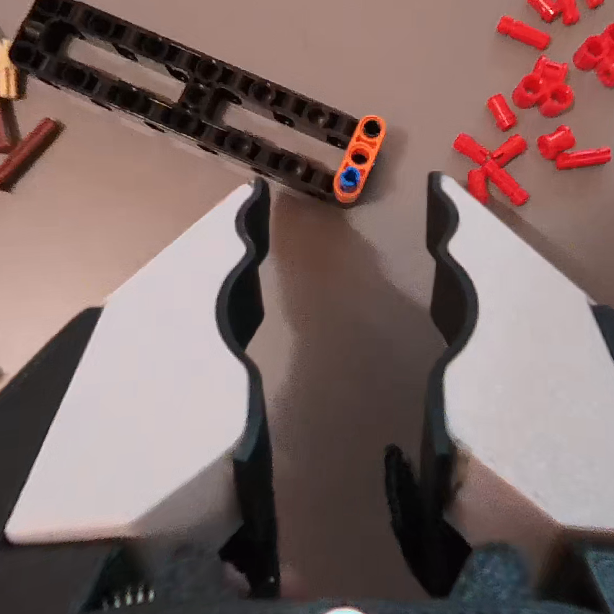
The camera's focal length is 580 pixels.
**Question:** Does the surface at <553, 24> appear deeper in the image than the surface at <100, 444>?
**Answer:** yes

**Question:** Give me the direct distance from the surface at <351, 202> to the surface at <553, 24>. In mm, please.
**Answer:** roughly 83 millimetres

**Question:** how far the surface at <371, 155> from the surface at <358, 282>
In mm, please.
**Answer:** roughly 36 millimetres

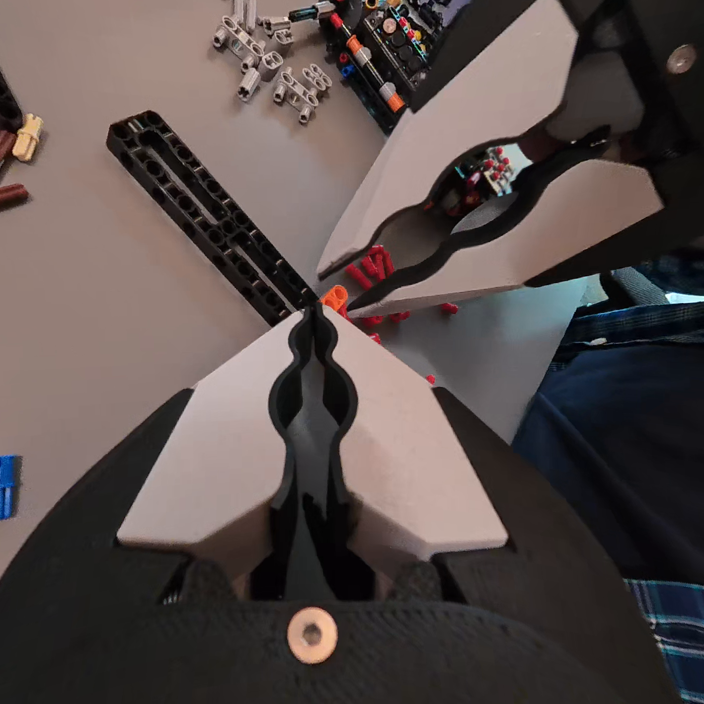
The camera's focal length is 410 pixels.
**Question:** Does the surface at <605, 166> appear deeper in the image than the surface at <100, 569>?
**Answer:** yes

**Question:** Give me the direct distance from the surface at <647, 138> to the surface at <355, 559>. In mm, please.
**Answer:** roughly 163 millimetres

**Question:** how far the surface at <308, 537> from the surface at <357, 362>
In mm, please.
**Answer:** roughly 82 millimetres

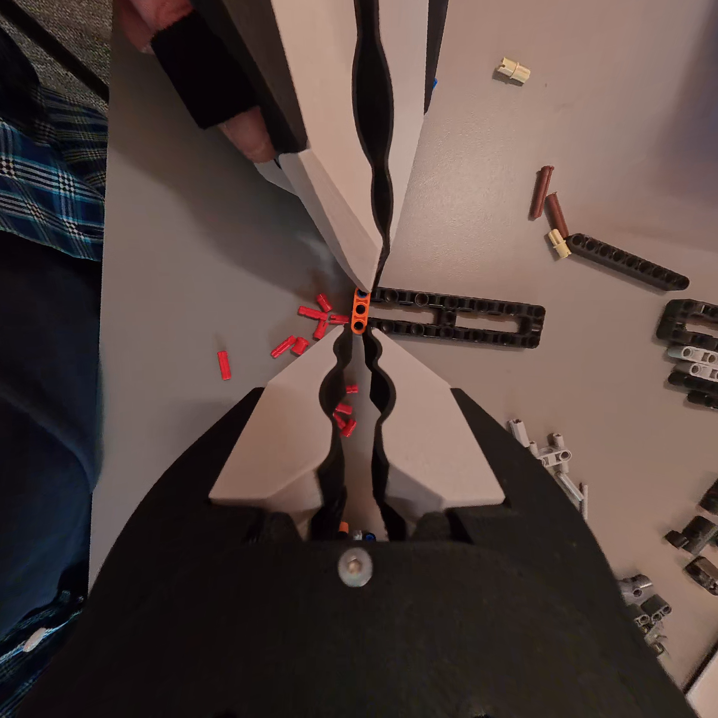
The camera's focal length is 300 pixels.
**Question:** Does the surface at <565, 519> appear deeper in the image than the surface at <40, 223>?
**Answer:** no

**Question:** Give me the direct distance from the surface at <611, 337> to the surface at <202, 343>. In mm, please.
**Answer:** roughly 232 millimetres

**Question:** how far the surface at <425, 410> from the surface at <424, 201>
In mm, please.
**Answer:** roughly 121 millimetres

